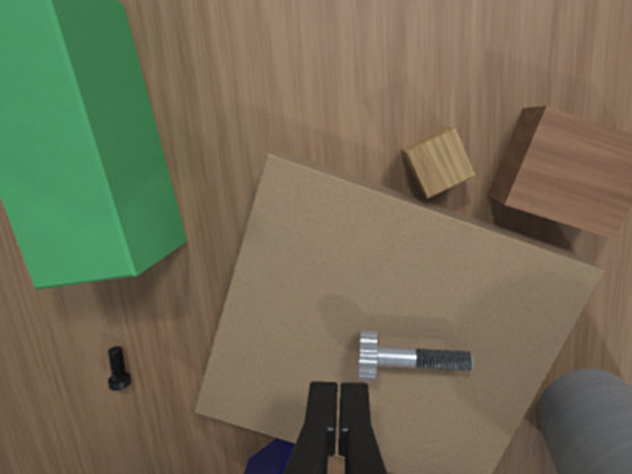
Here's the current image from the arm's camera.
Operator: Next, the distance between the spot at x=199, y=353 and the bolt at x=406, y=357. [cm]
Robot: 13.3
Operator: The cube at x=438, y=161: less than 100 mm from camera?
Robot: no
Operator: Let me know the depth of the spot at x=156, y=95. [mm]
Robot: 215
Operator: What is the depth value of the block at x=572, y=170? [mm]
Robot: 176
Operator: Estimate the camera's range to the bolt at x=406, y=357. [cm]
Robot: 19.4
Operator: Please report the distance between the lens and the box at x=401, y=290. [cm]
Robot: 20.2
